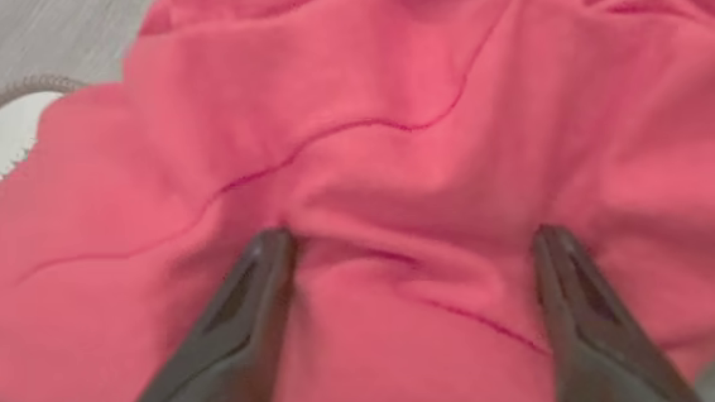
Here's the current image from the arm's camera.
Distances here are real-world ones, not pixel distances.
1. need distance point (x=288, y=153) to point (x=695, y=286)
Tell me briefly.
Looks like 7 centimetres.
2. How far is point (x=678, y=190) away from point (x=551, y=67)? Tell me briefly.
Best guess: 3 centimetres.
3. How far back is point (x=288, y=153) relative to point (x=695, y=286), as seen by the camera? Answer in a sentence.
It's 2 centimetres farther away.
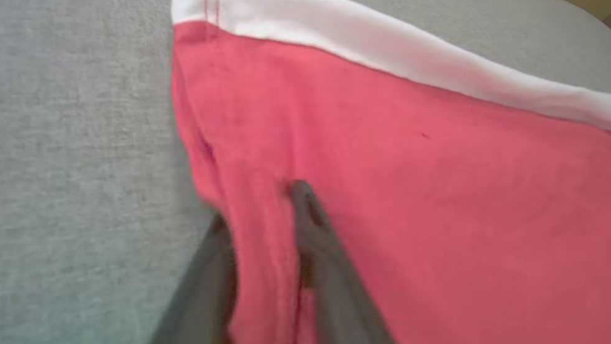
4. need distance point (x=23, y=178) to point (x=177, y=173)
Tell me briefly.
Looks like 4 centimetres.
5. How far is point (x=12, y=181) away from point (x=65, y=90)? Tell me briefly.
Best guess: 3 centimetres.
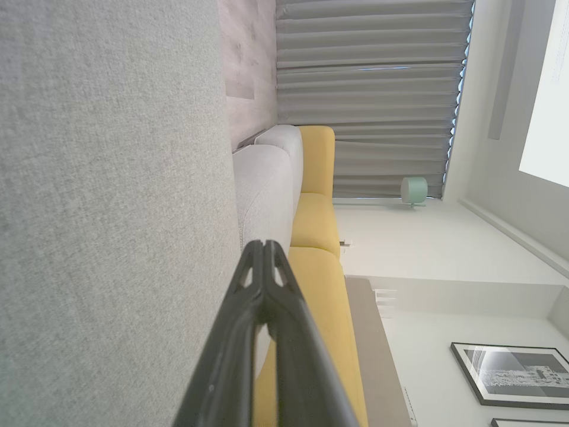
6. need distance point (x=72, y=395) to point (x=492, y=177)
Tell me briefly.
Looks like 389 centimetres.
7. How far is point (x=45, y=280) away from point (x=376, y=181)? Tell me briefly.
Best guess: 393 centimetres.
